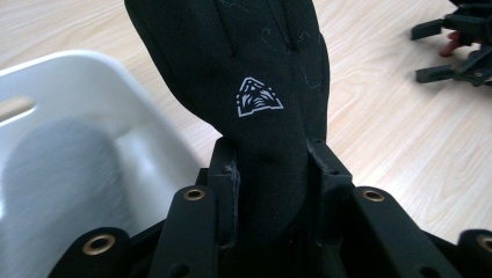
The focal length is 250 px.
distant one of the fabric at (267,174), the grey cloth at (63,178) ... the grey cloth
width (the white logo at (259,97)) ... 1.4 centimeters
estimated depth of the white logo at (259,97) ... 8.8 centimeters
